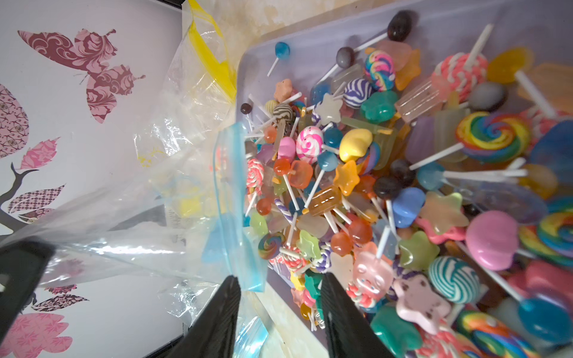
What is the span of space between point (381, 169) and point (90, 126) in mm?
599

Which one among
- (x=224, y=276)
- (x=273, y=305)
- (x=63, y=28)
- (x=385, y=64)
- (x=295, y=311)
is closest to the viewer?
(x=385, y=64)

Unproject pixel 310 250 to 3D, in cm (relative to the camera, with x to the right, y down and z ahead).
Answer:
(2.3, 5.3, 14.9)

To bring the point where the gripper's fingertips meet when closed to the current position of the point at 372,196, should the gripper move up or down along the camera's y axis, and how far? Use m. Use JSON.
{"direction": "up", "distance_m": 0.038}

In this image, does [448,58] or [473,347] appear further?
[448,58]

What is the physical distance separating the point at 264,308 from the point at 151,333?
63.3 cm

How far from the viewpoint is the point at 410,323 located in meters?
0.101

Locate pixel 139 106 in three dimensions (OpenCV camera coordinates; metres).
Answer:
(-0.351, -0.155, 0.500)

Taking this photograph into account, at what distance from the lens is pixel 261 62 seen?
0.823 feet

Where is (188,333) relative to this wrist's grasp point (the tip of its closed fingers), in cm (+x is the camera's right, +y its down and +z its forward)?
(-2.9, -0.4, -3.2)

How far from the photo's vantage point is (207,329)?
64 millimetres

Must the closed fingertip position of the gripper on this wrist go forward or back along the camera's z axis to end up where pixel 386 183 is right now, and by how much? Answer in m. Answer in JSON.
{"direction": "forward", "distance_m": 0.022}

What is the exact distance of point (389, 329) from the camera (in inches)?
4.06

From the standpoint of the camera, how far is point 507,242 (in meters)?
0.082

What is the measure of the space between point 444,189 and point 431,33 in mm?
90

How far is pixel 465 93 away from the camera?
107 mm

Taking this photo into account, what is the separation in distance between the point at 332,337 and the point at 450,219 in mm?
75

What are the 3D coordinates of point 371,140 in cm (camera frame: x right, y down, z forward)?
(5.7, -1.9, 12.6)

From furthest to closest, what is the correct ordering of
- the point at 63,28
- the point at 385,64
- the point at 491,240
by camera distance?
1. the point at 63,28
2. the point at 385,64
3. the point at 491,240

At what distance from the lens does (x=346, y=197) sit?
0.430ft

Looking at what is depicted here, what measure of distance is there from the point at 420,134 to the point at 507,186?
0.155 feet

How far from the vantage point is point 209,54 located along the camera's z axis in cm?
25.4

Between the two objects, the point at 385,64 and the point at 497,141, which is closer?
the point at 497,141

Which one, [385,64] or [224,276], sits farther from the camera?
[224,276]

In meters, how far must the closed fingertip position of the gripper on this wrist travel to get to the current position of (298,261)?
0.095

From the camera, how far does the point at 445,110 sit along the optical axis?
0.355 ft

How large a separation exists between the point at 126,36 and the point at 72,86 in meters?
0.152
